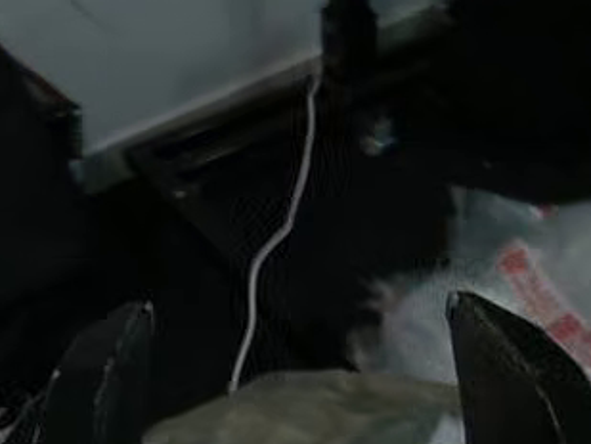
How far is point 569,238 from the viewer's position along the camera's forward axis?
95.7 centimetres

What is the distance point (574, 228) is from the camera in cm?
96.4

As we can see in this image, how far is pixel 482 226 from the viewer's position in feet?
3.97

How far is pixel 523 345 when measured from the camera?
0.315ft

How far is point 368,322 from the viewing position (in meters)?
0.99

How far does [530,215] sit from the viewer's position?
1215 mm

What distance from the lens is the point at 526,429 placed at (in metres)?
0.09

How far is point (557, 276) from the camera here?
3.039 ft

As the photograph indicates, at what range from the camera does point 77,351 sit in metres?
0.09
